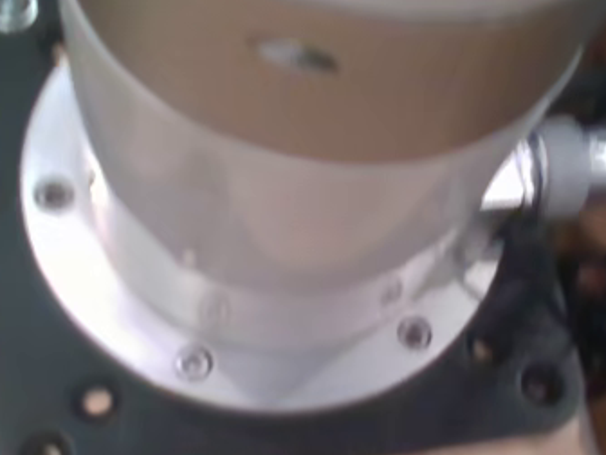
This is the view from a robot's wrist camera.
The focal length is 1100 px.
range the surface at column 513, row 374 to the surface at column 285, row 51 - 0.17 m
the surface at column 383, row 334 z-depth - 0.22 m
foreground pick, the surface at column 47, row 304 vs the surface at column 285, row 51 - The surface at column 285, row 51
